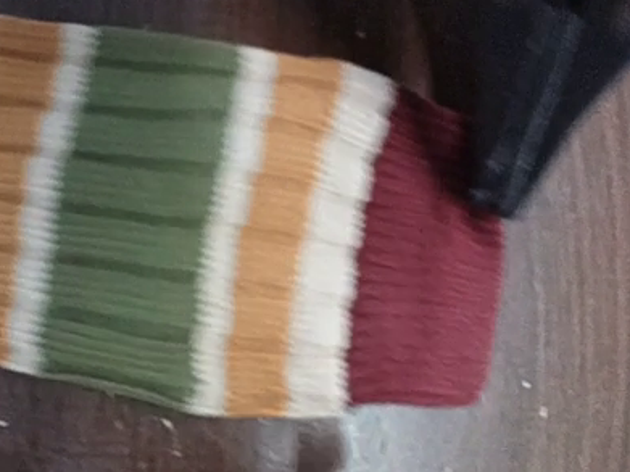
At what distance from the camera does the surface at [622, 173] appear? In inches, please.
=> Around 6.3 in.
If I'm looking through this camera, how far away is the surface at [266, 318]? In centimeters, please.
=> About 11.4 cm.
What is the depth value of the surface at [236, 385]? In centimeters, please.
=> About 11.1 cm from the camera.
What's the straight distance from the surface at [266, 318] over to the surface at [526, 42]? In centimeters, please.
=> That's roughly 7.6 cm.
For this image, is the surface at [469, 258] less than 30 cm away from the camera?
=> yes
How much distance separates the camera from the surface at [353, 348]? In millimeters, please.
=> About 119 mm from the camera.
